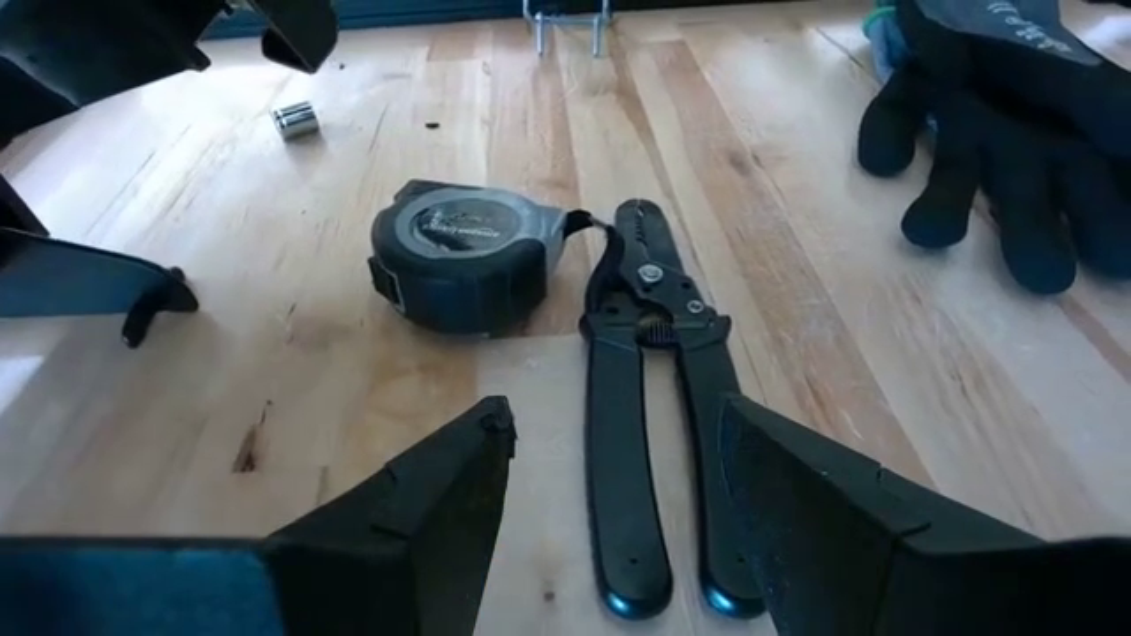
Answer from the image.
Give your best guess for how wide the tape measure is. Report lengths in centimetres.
6.3 centimeters.
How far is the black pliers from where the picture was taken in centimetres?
16.9 centimeters.
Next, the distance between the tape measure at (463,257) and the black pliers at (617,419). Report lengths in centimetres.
7.1 centimeters.
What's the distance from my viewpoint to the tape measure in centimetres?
18.4 centimeters.
